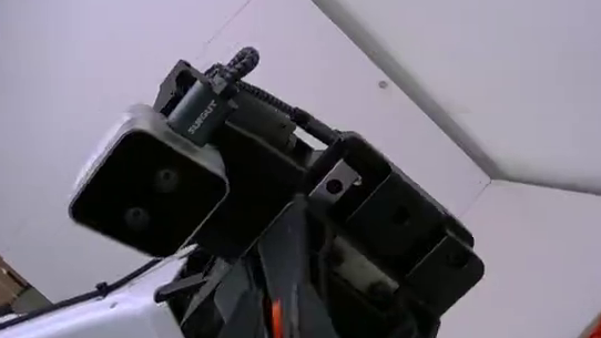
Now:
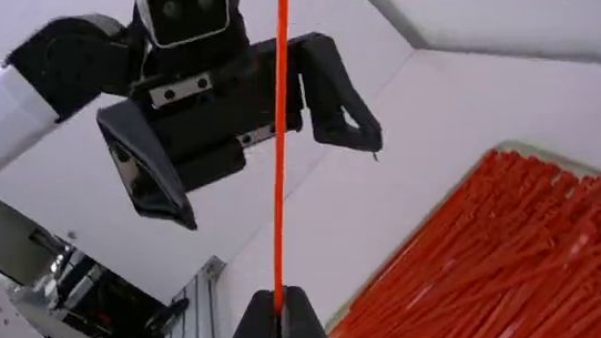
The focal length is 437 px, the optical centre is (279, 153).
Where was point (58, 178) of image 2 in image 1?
hidden
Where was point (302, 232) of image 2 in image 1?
out of view
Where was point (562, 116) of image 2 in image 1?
out of view
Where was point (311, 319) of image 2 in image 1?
on the gripper
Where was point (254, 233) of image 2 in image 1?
out of view
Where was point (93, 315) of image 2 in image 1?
out of view
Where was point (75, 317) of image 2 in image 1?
out of view
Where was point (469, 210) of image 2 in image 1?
out of view
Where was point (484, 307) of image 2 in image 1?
out of view
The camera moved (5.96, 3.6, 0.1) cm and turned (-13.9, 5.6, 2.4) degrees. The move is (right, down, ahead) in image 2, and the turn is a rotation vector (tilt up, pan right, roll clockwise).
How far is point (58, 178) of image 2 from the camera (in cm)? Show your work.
Match in image 1: hidden, so can't triangulate
Depth ≈ 85.7 cm
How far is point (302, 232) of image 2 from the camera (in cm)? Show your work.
Match in image 1: out of view, so can't triangulate
Depth ≈ 79.7 cm
